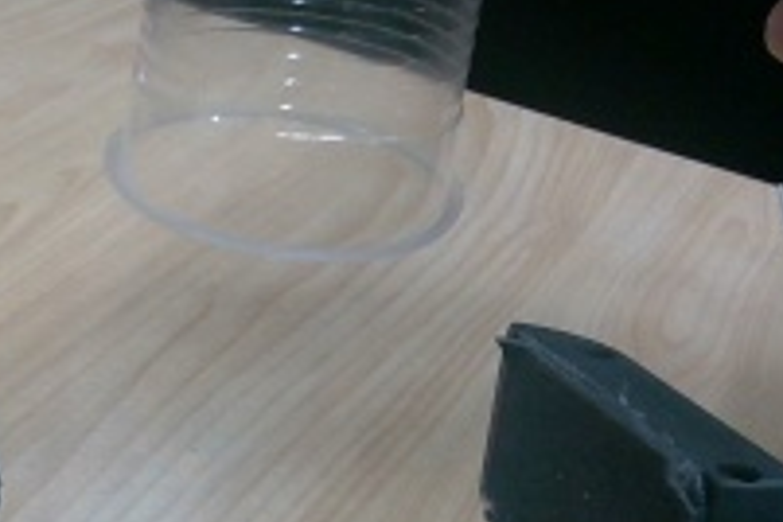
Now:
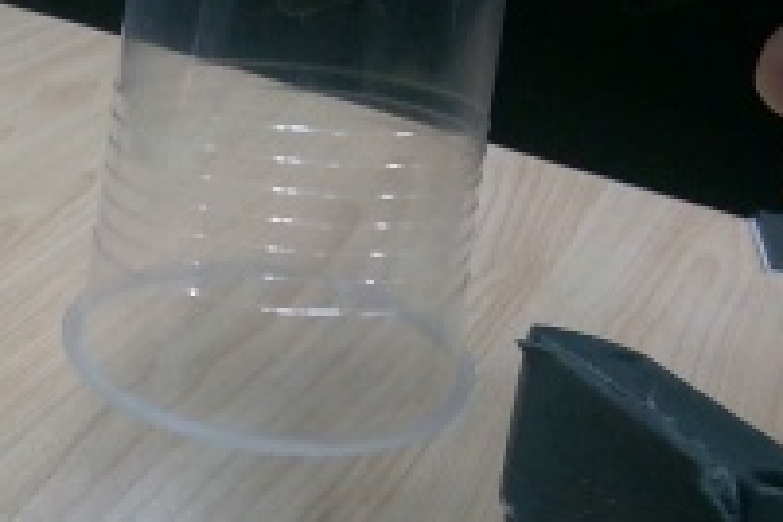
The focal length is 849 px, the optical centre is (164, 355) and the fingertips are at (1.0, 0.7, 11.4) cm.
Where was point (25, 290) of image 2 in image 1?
[90, 232]
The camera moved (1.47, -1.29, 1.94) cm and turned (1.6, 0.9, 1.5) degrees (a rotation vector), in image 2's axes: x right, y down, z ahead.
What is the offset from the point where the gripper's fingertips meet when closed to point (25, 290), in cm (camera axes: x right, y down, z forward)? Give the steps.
Match in image 1: (90, 232)
Lens distortion: small
With the camera's turn undone = (90, 232) rotated by (-1.6, -0.9, -1.5) degrees = (74, 258)
Parallax in x = 74 - 25 = 49 px
Pixels from centre = 74 - 164 = -90 px
Depth = (focal length * move right - pixels from centre * move ahead) / parallax = (849 * 1.47 - (-90) * 1.94) / 49 = (1248.03 - (-174.6)) / 49 = 1422.63 / 49 = 29.0 cm
Right of the camera = (x - centre x) * depth / focal length = (25 - 164) * 29.0 / 849 = -4.7 cm
Down from the camera = (y - centre y) * depth / focal length = (290 - 355) * 29.0 / 849 = -2.2 cm
Offset = (right, down, depth) - fingertips = (-4.7, -2.2, 29.0) - (1.0, 0.7, 11.4) = (-5.7, -2.9, 17.6) cm
If I closed now, would that point be between the fingertips? no
